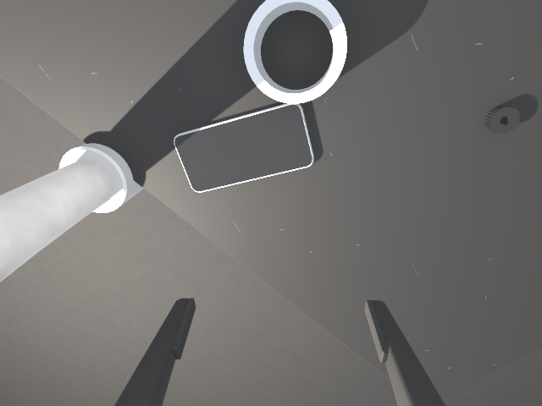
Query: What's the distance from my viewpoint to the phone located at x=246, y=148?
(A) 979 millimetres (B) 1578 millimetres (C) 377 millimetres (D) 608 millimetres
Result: C
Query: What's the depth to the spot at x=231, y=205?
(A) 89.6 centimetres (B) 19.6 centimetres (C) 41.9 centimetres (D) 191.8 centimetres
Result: C
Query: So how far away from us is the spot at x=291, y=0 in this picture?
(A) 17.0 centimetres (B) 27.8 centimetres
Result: B
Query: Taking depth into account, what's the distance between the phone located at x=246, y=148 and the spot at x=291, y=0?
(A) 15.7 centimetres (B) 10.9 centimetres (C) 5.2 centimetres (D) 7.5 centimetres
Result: A
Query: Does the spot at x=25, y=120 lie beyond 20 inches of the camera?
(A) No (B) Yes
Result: B
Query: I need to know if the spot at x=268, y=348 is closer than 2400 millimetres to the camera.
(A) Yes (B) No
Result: A
